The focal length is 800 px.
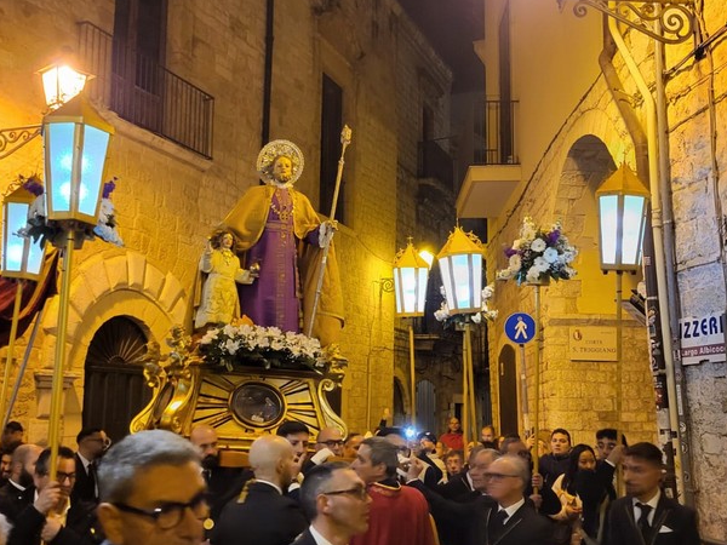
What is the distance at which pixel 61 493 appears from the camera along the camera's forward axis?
348 centimetres

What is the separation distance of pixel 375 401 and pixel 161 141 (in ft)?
26.9

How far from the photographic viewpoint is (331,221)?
7351 mm

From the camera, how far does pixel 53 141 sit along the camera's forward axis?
3657 millimetres

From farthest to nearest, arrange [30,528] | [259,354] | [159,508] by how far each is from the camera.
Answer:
1. [259,354]
2. [30,528]
3. [159,508]

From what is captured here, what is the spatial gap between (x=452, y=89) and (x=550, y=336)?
60.6 feet

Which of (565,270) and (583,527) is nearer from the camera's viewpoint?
(583,527)

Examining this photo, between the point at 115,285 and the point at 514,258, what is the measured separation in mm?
5539

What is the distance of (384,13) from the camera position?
1932 cm

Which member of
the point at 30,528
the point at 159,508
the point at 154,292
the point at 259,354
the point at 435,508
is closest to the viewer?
the point at 159,508

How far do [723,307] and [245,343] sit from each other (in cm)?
348

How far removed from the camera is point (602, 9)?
224 inches

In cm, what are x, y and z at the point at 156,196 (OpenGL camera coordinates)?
(-284, 104, -1103)

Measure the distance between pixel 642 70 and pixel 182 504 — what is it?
240 inches

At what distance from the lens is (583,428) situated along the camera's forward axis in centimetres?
927

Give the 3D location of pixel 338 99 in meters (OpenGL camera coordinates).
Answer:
(-0.53, 3.70, -17.28)

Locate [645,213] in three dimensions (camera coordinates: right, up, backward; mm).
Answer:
(2009, 418, -5750)

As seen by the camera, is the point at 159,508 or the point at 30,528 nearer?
the point at 159,508

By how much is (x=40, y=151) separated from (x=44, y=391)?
273cm

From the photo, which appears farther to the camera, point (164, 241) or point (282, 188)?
point (164, 241)

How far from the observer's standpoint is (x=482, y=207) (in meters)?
14.0

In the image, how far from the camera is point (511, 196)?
13172 millimetres

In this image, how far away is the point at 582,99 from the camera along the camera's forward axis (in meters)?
8.63
